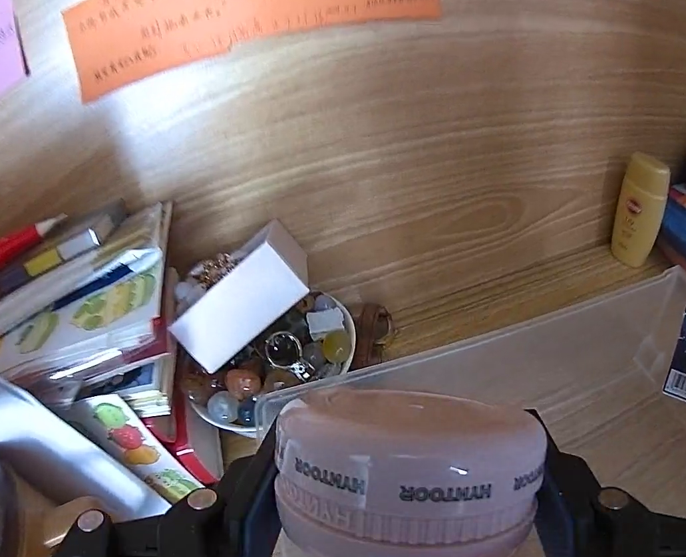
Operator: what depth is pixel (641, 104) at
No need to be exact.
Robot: roughly 26 centimetres
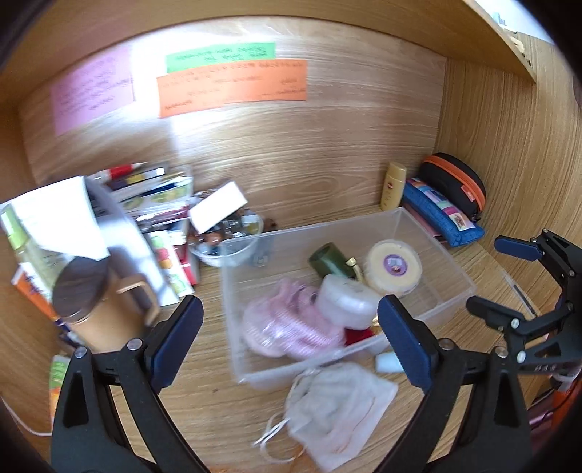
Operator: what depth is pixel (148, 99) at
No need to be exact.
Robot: roughly 21 centimetres
